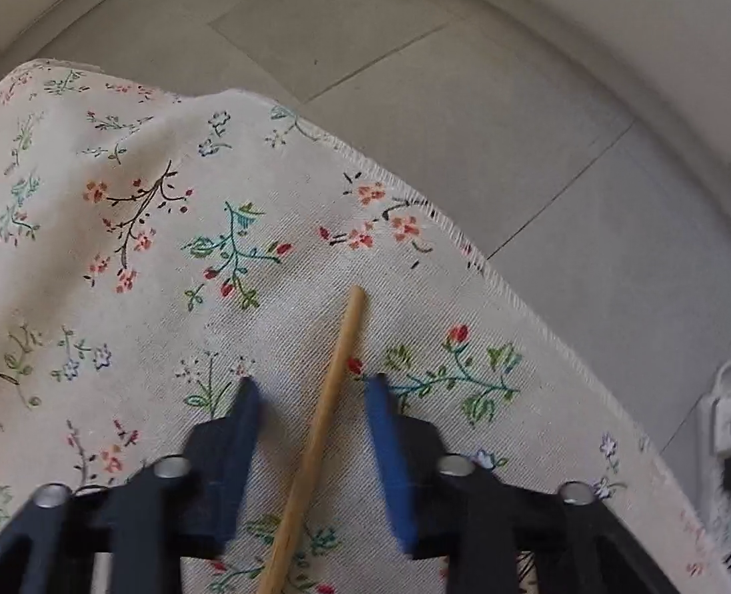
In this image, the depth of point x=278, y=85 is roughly 50 centimeters.
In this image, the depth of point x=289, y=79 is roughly 50 centimeters.
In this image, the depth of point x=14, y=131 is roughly 17 centimeters.
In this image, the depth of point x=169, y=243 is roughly 14 centimeters.
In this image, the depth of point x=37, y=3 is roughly 50 centimeters.
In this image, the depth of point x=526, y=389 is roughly 12 centimeters.
